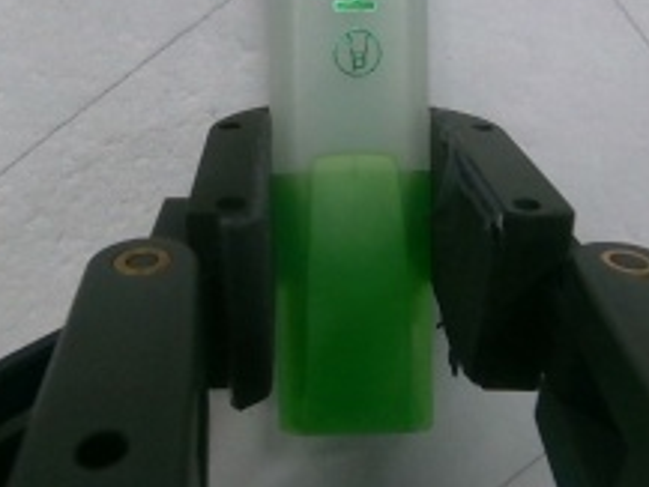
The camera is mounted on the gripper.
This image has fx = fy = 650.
farthest of the surface at x=491, y=404 and the surface at x=509, y=252 - the surface at x=491, y=404
farthest of the surface at x=566, y=282 and the surface at x=216, y=1 - the surface at x=216, y=1
real distance the surface at x=509, y=252 to the surface at x=216, y=1 - 6.4 centimeters
